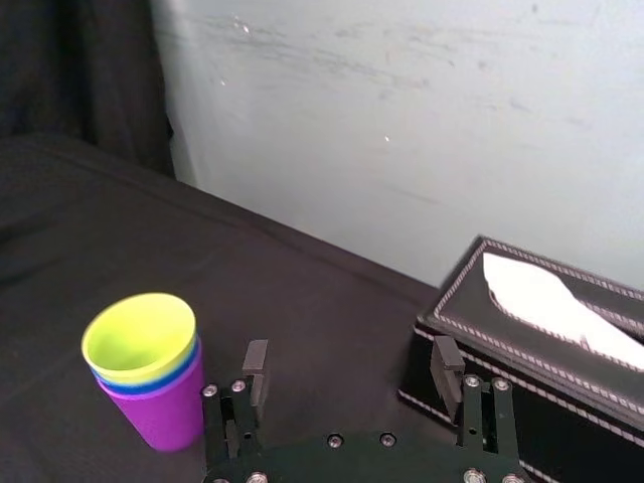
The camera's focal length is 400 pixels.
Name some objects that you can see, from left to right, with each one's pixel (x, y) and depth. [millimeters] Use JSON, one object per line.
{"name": "yellow cup", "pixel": [138, 339], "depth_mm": 269}
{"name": "blue cup", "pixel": [150, 386], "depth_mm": 225}
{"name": "purple cup", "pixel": [169, 418], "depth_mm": 251}
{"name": "white tissue", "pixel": [536, 296], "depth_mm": 267}
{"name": "black leather tissue box", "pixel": [579, 410], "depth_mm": 221}

